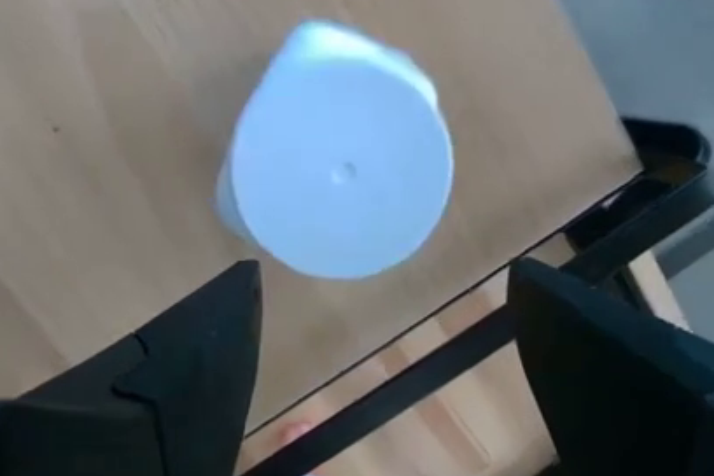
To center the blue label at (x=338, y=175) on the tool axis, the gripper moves 11 millimetres to the left and 23 millimetres up.
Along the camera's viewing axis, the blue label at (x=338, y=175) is 97 millimetres out.
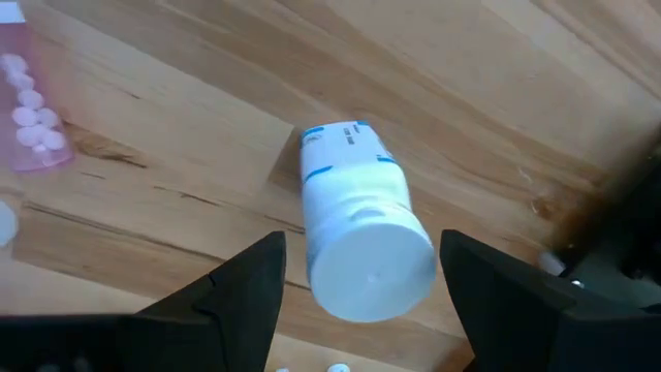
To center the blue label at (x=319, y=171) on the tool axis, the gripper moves 17 millimetres to the left and 19 millimetres up.
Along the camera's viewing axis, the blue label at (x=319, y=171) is 120 millimetres out.
